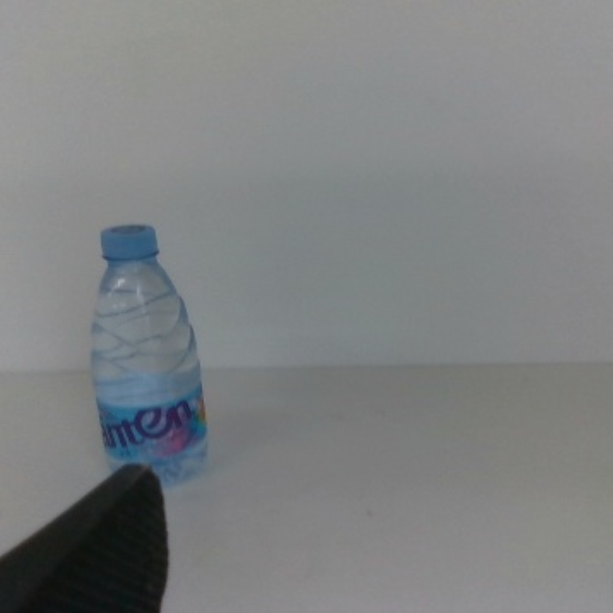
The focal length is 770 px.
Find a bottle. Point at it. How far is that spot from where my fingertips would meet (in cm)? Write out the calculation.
Where the fingertips would meet: pixel (399, 513), depth ≈ 11.9 cm
Bottle: pixel (144, 365), depth ≈ 46.5 cm
Ahead = object depth - fingertip depth = 46.5 - 11.9 = 34.6 cm
Right of the fingertips ≈ -13.3 cm
Down from the fingertips ≈ 0.4 cm
Distance = sqrt(ahead^2 + right^2 + down^2) = sqrt(34.6^2 + (-13.3)^2 + 0.4^2) = 37.1 cm
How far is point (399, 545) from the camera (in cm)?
42.8
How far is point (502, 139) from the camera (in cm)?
59.4
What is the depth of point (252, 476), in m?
0.500
